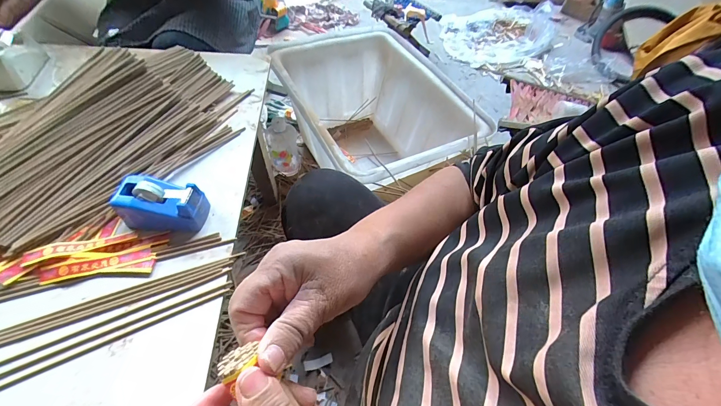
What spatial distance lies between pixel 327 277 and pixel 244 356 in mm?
63

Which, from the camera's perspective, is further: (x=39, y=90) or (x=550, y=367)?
(x=39, y=90)

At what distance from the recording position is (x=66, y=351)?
33.8 cm

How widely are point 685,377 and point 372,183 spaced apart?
1.916 feet

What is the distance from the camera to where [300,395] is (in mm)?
192

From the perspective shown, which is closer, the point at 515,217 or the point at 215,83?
the point at 515,217

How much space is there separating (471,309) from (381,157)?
951 millimetres

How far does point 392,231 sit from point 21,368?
1.323 feet

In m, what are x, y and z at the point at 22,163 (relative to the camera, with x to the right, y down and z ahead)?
(-0.438, -0.051, 0.417)

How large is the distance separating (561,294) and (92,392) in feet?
1.39

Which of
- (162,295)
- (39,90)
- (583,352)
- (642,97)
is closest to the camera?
(583,352)

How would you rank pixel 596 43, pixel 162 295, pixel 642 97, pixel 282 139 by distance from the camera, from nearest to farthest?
1. pixel 642 97
2. pixel 162 295
3. pixel 282 139
4. pixel 596 43

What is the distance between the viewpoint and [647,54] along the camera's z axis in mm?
1164

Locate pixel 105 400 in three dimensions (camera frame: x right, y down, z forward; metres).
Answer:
(-0.251, 0.195, 0.318)

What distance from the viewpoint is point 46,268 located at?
0.38 meters

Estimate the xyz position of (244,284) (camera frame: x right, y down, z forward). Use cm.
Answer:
(-7.0, 4.9, 19.5)

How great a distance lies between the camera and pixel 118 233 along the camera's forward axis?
0.42 m

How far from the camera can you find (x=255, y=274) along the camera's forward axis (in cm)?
19.7

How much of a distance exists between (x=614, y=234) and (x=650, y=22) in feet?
7.56

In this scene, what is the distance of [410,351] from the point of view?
0.21 m

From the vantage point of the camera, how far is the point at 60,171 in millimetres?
433

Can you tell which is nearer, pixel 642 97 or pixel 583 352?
pixel 583 352

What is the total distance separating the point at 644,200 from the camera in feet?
0.51
